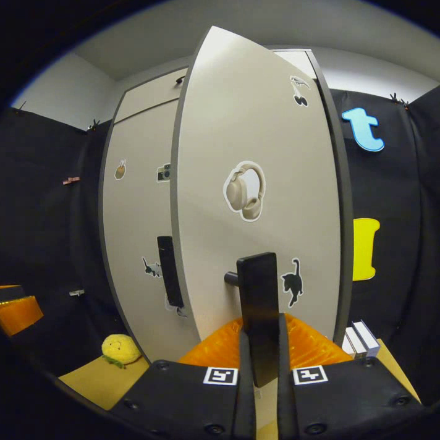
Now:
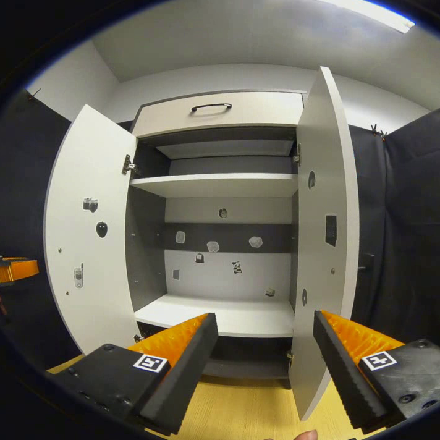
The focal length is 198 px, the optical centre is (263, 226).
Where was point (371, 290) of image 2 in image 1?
[408, 276]
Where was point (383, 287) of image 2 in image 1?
[421, 273]
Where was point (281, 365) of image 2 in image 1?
hidden
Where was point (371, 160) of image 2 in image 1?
[398, 130]
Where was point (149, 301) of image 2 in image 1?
hidden
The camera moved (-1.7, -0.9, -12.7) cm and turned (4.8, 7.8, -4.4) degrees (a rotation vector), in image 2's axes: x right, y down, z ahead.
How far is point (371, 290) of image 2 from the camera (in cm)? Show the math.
Same point in image 1: (408, 276)
Lens distortion: too large to triangulate
Estimated depth ~ 102.4 cm
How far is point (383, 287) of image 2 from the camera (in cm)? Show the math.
Same point in image 1: (421, 273)
Lens distortion: too large to triangulate
Estimated depth ~ 97.7 cm
